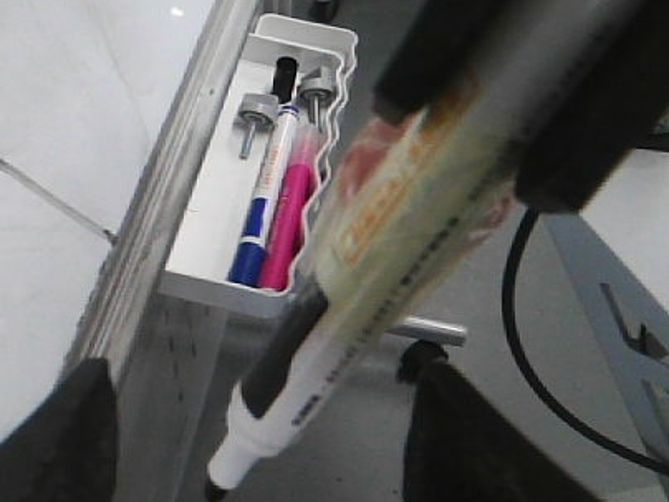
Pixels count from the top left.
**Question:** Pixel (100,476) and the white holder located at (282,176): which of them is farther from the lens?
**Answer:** the white holder located at (282,176)

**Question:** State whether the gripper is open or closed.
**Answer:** The gripper at the top appears to be closed around an object.

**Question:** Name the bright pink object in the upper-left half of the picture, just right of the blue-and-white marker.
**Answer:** It is a pink pen or highlighter.

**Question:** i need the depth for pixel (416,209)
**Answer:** approximately 11.6 cm

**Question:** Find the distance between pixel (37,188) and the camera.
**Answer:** approximately 25.2 cm

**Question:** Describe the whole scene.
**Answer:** A marker is held at an angle in the foreground, with dark gripper parts around the edges of the view. Behind it, a white tray with a wavy edge holds a blue-and-white marker, a pink pen and two metal screws with wide heads. The tray sits beside a metal-edged white surface, and a black cable curves down on the right.

